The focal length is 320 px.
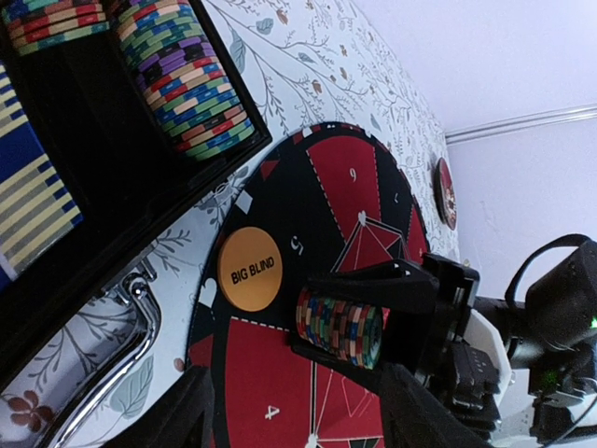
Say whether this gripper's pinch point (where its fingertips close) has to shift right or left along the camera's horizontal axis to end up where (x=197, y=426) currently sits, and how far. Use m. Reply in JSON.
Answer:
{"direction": "left", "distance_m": 0.030}

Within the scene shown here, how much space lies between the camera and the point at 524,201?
0.718 m

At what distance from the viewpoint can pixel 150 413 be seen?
0.062 m

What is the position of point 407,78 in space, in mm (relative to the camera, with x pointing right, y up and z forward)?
(225, 286, 575)

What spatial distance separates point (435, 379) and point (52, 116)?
243mm

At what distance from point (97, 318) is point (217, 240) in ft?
0.248

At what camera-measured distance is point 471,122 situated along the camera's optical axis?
78.8cm

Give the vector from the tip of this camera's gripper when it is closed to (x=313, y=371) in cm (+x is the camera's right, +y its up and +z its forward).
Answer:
(1.3, -6.0, 12.3)

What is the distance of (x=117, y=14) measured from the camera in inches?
3.83

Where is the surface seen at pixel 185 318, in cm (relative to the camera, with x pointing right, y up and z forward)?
(-5.5, -4.9, 14.6)

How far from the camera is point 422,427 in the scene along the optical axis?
6.0 cm

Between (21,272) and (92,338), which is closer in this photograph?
(21,272)

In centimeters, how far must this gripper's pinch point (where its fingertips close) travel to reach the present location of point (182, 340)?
7.5

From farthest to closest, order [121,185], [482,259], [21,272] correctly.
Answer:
[482,259] → [121,185] → [21,272]

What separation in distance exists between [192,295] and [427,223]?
0.465m

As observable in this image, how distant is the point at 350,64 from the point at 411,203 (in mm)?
216

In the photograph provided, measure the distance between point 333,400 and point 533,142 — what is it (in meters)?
0.883

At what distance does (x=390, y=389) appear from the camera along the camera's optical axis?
85 mm

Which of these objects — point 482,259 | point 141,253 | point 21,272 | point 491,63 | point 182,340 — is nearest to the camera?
point 21,272

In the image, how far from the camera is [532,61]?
19.10 inches

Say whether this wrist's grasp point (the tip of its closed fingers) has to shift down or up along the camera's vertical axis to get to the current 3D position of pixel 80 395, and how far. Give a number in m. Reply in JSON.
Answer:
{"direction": "down", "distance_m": 0.017}

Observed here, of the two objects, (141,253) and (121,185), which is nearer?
(141,253)

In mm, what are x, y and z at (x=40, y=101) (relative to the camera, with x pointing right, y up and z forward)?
(-100, 47, 91)

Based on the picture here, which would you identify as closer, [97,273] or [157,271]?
[97,273]

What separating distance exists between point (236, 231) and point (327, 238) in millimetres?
98

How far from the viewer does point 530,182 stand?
2.338 feet

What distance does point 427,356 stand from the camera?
16.8 centimetres
